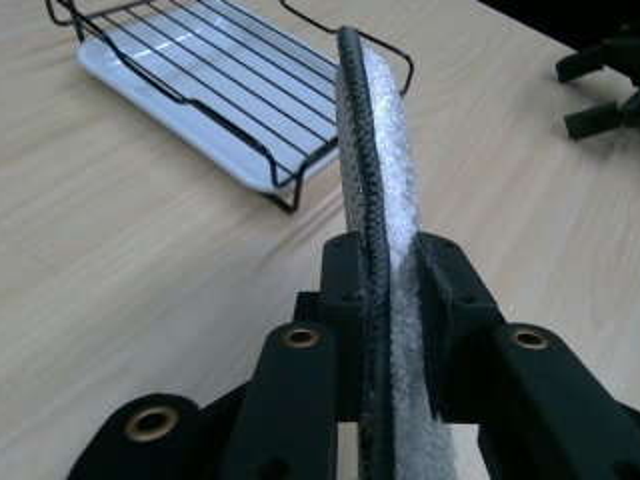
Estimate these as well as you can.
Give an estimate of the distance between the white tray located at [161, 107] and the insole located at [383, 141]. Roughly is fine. Somewhere around 21 centimetres.
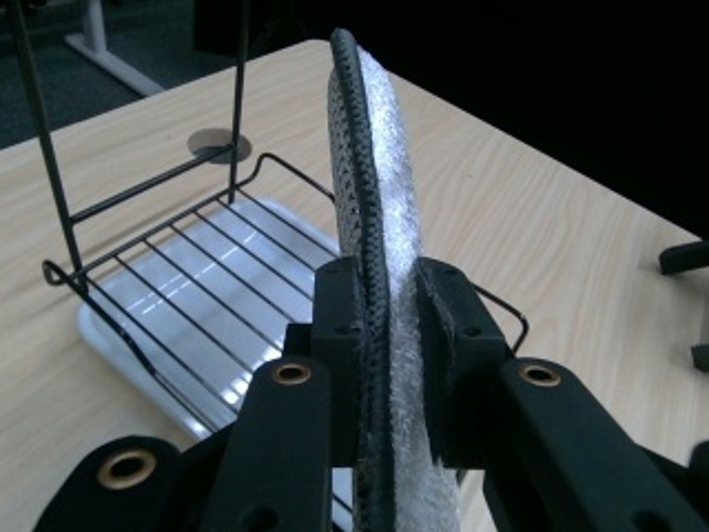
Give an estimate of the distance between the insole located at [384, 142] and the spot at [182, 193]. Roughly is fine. Somewhere around 25 centimetres.
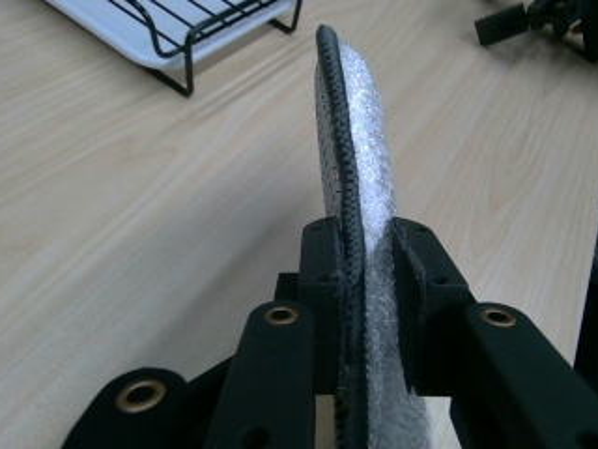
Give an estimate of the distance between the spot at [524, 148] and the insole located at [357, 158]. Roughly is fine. Somewhere around 23 centimetres.
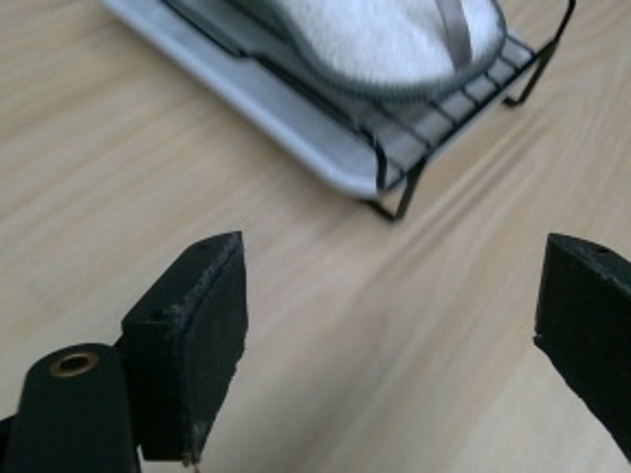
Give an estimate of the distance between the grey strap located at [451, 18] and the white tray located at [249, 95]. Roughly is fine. Somewhere around 9 centimetres.
